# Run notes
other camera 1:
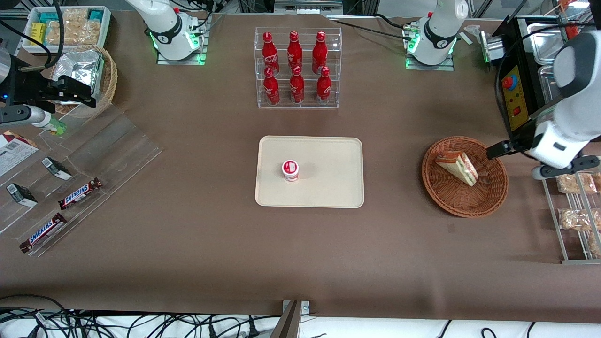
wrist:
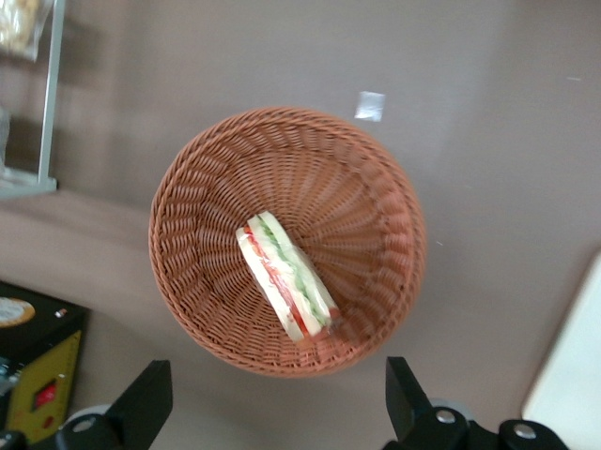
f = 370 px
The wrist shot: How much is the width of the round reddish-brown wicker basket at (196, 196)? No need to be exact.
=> 29 cm.
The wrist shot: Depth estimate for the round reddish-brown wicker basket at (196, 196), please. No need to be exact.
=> 41 cm.
